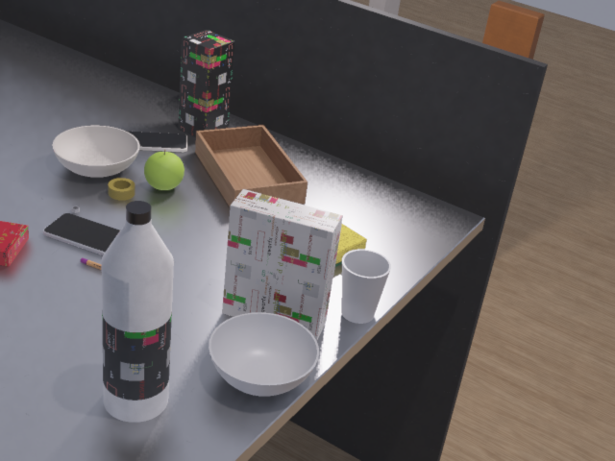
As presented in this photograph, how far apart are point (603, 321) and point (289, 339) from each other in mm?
1958

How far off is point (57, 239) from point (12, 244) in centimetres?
8.8

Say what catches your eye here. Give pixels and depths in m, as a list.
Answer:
- bowl (263, 352): 1.351 m
- bottle (136, 319): 1.121 m

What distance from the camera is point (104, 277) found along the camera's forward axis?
1111mm

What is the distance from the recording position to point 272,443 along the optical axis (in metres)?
2.400

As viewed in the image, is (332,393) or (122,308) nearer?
(122,308)

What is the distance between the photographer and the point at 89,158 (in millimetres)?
1778

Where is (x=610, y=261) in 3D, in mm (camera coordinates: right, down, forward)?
(1109, 114, 3336)

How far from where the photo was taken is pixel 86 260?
1493 millimetres

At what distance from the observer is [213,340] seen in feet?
4.259

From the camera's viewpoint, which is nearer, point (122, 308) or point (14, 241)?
point (122, 308)

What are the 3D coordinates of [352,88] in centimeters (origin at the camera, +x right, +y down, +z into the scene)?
(9.4, -29.9, 192.3)

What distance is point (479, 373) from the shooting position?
2.731 m

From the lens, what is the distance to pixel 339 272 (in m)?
1.560

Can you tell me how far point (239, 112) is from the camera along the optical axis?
212.5cm

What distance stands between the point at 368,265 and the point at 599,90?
3.624 metres

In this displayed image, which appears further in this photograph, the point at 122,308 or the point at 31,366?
the point at 31,366

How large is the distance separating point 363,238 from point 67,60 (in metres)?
0.970
